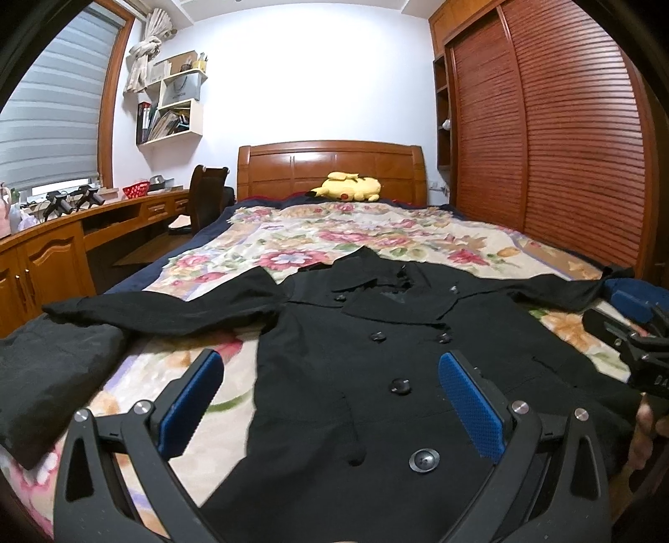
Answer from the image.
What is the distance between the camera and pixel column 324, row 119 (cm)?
172.6

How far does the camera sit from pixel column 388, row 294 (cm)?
48.7

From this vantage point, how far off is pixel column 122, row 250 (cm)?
106.8

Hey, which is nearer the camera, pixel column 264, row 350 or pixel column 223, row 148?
pixel column 264, row 350

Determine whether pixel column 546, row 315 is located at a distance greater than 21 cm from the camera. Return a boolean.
true

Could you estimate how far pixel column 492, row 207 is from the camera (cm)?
121.1

